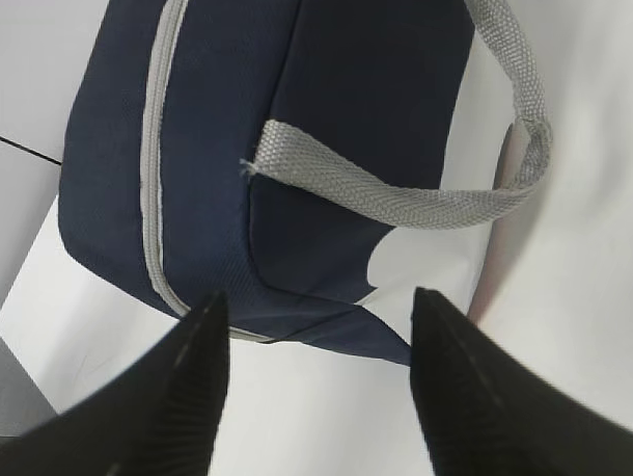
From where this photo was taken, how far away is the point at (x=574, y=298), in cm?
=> 28.4 cm
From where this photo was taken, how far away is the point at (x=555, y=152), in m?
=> 0.314 m
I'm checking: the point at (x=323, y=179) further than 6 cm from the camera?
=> yes
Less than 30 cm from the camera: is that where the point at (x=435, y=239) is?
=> yes
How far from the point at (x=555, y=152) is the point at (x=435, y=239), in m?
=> 0.142 m
